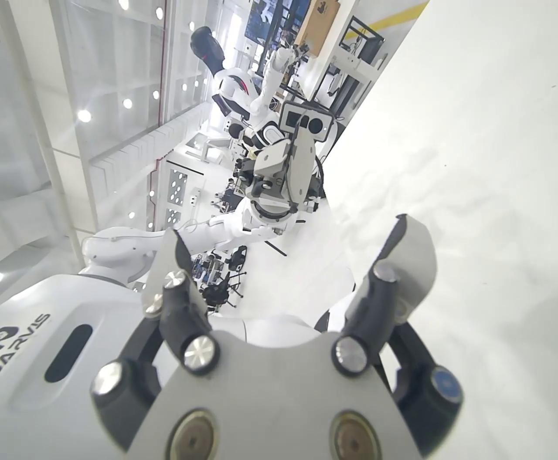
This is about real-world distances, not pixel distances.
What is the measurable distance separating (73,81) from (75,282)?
14.376 feet

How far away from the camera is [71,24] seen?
259.7cm

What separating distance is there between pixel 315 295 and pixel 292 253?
798 millimetres

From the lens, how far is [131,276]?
0.480m

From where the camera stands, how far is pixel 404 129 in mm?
326

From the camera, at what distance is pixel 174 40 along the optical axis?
4.191 m

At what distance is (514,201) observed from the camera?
6.82 inches

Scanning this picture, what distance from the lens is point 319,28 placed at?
1.315 m

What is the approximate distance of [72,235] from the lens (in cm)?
381.7

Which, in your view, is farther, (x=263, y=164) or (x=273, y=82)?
(x=273, y=82)

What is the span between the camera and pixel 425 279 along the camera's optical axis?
0.074 metres

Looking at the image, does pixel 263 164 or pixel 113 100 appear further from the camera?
pixel 113 100

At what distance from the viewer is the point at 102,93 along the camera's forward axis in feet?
11.091

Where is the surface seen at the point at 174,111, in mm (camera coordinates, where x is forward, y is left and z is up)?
(5189, 2929, 2886)

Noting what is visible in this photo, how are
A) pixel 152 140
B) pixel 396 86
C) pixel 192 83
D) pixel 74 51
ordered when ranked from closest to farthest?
pixel 396 86, pixel 74 51, pixel 152 140, pixel 192 83

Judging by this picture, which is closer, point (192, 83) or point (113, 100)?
point (113, 100)

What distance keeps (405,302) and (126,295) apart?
461mm

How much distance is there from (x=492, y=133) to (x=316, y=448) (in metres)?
0.299

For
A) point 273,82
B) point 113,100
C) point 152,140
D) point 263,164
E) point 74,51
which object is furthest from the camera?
point 152,140

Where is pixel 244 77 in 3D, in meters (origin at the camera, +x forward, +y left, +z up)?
(1.478, 0.297, 1.078)

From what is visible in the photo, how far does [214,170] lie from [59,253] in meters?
3.552

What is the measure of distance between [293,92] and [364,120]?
1.997 meters

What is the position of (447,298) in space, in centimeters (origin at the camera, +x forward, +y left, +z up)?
(19.5, -16.2, -7.8)
